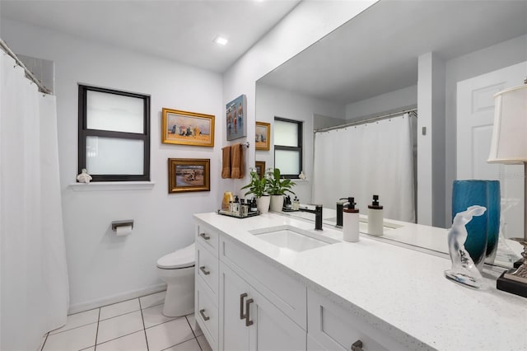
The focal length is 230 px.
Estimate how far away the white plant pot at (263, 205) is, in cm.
188.2
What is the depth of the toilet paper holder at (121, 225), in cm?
215.2
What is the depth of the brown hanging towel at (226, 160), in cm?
244.7
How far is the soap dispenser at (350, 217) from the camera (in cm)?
111.6
